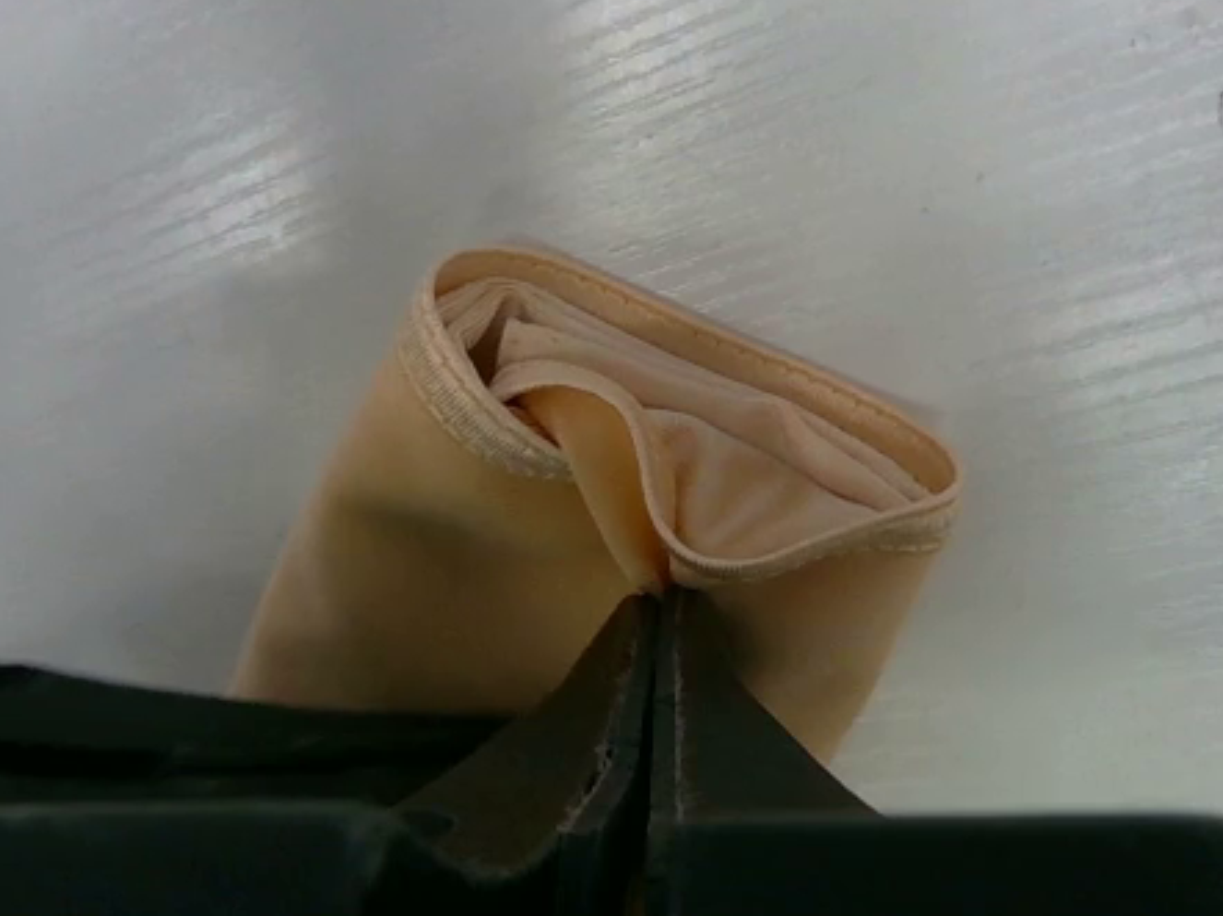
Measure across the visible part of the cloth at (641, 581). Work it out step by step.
Physical size ≈ 7.9 cm
Edge pixels: (339, 449), (871, 682)
Size in pixels = sqrt((871 - 339)^2 + (682 - 449)^2) = 581 px
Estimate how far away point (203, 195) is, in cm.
15.1
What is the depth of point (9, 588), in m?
0.18
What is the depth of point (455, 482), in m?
0.14
